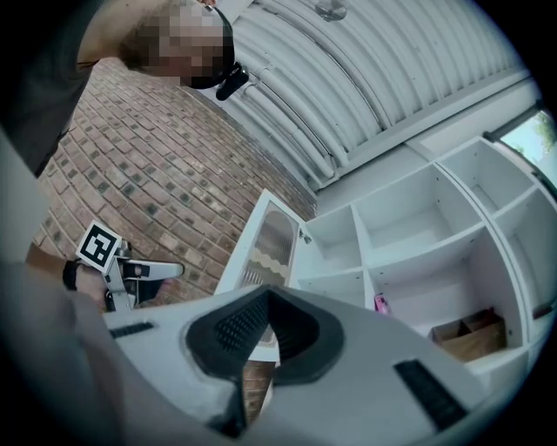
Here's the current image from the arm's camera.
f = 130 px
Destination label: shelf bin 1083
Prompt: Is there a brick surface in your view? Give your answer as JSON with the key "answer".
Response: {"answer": "yes"}

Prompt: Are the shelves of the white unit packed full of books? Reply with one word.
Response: No

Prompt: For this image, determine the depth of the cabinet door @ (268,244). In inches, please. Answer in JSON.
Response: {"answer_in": 19.9}

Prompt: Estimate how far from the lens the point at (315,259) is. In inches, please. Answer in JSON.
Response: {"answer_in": 26.7}

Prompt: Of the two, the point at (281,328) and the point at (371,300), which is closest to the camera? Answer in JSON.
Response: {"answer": "point at (281,328)"}

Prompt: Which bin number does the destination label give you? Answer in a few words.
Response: Shelf bin 1083

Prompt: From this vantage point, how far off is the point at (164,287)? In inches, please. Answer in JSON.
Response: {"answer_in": 12.6}

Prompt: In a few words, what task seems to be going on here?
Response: Handling items at a white cabinet

